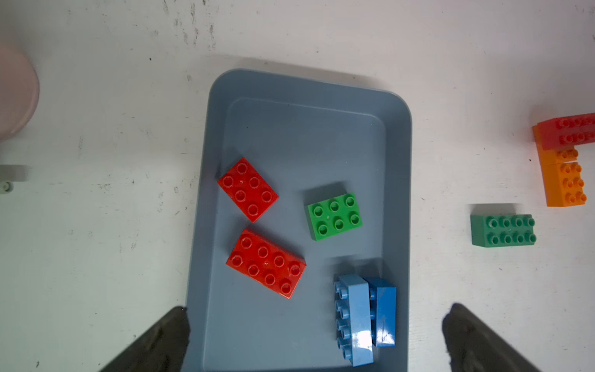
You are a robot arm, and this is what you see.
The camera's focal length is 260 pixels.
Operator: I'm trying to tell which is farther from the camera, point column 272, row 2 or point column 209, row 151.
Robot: point column 272, row 2
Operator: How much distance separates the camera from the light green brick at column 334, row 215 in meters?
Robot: approx. 0.242 meters
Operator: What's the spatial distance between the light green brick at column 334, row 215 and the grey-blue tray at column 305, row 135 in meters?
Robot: approx. 0.082 meters
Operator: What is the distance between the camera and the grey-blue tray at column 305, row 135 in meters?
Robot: approx. 0.266 meters
